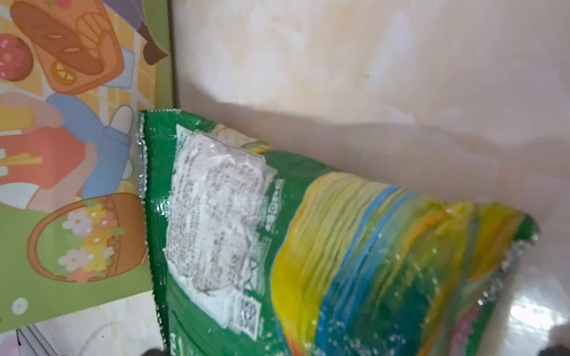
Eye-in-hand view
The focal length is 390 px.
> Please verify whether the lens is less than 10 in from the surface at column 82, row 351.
nope
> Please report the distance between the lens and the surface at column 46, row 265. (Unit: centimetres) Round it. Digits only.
19
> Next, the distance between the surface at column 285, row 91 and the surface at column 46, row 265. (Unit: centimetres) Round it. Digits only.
12
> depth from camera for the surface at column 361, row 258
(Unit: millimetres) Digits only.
95
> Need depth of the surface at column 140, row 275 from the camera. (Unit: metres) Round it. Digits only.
0.21
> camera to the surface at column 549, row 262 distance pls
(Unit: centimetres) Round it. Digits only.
9
